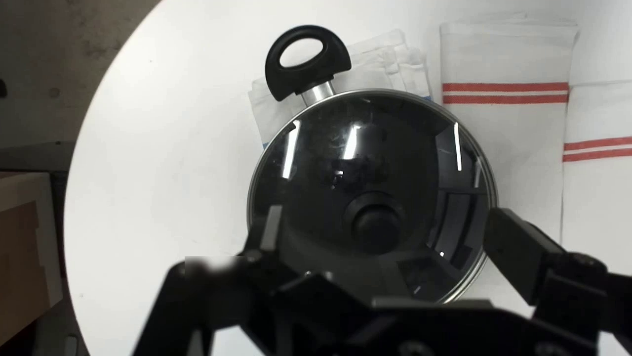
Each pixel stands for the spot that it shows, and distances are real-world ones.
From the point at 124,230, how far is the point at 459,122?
45.2 centimetres

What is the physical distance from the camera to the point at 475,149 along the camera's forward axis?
0.342 m

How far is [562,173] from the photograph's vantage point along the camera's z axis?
0.464 metres

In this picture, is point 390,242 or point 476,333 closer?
point 476,333

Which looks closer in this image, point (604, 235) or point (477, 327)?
point (477, 327)

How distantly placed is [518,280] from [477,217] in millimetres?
232

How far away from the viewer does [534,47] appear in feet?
1.424

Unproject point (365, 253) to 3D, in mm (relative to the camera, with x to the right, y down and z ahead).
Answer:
(40, 62, 302)

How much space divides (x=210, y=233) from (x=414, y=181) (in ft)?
0.958

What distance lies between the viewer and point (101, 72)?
117.0cm

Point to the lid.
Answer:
(395,148)

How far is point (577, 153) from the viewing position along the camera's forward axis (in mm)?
459

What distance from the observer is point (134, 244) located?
507 mm

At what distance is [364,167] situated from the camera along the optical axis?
13.96 inches

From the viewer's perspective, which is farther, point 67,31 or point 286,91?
point 67,31

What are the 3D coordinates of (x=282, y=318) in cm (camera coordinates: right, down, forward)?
(-1.0, 3.8, 9.8)

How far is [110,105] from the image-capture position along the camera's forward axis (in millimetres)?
475

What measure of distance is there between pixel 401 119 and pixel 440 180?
7.2 cm
